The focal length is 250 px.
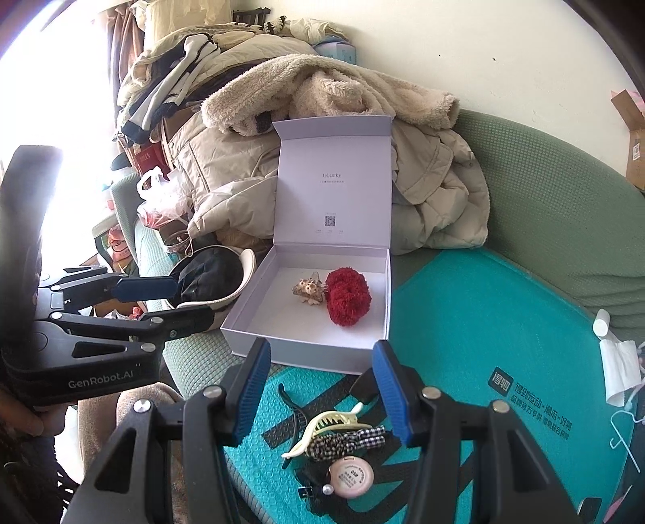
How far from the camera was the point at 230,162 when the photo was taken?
1.538 ft

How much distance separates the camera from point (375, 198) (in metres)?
0.43

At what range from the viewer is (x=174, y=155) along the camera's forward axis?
507 mm

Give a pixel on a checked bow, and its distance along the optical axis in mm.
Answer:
[350,441], 225 mm

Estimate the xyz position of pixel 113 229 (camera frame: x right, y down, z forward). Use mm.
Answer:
(-1115, -262, 964)

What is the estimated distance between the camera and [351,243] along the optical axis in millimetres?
451

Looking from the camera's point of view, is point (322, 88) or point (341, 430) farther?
point (322, 88)

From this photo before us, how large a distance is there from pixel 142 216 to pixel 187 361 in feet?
1.34

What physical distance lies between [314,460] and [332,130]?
525 mm

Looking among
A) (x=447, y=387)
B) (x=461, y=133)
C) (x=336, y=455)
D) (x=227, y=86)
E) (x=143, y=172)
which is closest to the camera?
(x=336, y=455)

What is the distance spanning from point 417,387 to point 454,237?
1.669ft

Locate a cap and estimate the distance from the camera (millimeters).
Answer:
(214, 278), 397 millimeters

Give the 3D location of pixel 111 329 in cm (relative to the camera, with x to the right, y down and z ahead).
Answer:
(-10.3, 2.5, 8.8)

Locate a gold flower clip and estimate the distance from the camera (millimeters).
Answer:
(308,290), 392 millimeters

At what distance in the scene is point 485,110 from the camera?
45.6 centimetres

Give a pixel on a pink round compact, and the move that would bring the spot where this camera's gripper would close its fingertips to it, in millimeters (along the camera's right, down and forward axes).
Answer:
(354, 477), offset (34, 168, 64)

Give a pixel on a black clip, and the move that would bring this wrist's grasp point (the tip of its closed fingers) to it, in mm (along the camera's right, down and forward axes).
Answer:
[294, 411], offset (-33, 128, 145)

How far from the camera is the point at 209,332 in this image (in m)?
0.39

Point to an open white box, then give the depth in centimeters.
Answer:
(379, 290), 43.4 centimeters

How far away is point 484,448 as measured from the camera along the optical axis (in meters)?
0.05

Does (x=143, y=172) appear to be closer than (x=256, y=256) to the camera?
No

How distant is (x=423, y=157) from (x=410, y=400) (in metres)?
0.58

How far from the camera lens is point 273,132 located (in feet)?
1.61
